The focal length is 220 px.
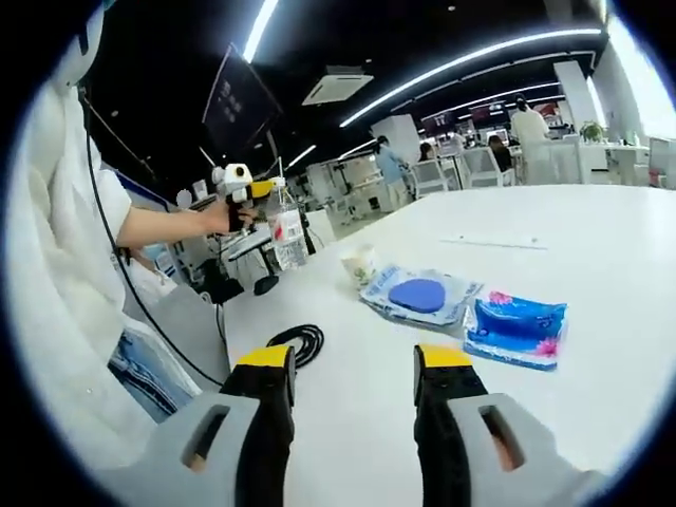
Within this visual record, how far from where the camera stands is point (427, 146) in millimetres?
2952

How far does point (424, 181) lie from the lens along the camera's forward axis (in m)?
3.011

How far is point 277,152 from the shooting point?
2.568 feet

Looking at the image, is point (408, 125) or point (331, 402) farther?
point (408, 125)

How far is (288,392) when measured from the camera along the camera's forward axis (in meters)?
0.075

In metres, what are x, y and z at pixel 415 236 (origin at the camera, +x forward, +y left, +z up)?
(0.659, -0.202, 0.032)

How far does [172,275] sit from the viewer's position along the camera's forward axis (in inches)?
126.33

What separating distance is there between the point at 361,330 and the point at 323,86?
138.30 inches

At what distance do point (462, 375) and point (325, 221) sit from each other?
7.658 ft

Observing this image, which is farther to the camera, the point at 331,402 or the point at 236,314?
the point at 236,314

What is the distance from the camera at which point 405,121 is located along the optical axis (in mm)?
5088

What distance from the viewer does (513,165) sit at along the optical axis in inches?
83.61

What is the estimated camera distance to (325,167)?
5155 millimetres

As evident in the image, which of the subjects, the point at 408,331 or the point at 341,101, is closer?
the point at 408,331

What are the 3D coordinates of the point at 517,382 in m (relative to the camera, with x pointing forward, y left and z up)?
(0.146, -0.171, -0.140)

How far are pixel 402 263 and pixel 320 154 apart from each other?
5.239 metres

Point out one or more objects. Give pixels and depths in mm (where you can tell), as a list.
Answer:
- coiled black cable [299,340]
- small pale cup [361,264]: 432 mm
- blue flowered packet [518,327]: 195 mm

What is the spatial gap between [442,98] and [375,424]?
6.396m
